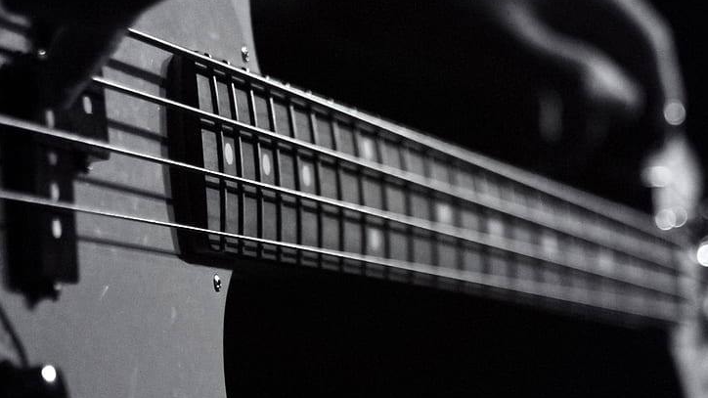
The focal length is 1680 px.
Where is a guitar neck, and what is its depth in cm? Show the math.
Location: (401, 202)
Opposite edges: (168, 132), (689, 290)
Span in pixels = sqrt((689 - 168)**2 + (290 - 132)**2) = 544 px
Real span ~ 27.9 cm
Distance = focal length * real span / span in pixels = 1680 * 27.9 / 544 = 86.2 cm
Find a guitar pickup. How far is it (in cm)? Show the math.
Location: (45, 177)
Opposite edges: (36, 60), (38, 299)
Span in pixels = sqrt((38 - 36)**2 + (299 - 60)**2) = 239 px
Real span ~ 9.1 cm
Distance = focal length * real span / span in pixels = 1680 * 9.1 / 239 = 64.0 cm
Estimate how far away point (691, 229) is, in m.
1.301
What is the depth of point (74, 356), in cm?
65.5
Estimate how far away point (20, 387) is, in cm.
61.7
